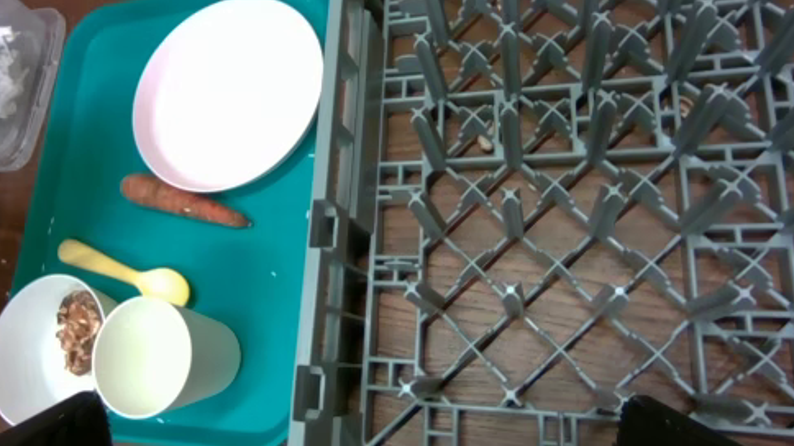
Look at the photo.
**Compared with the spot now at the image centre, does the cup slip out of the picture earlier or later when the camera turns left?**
later

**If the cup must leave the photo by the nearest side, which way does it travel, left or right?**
left

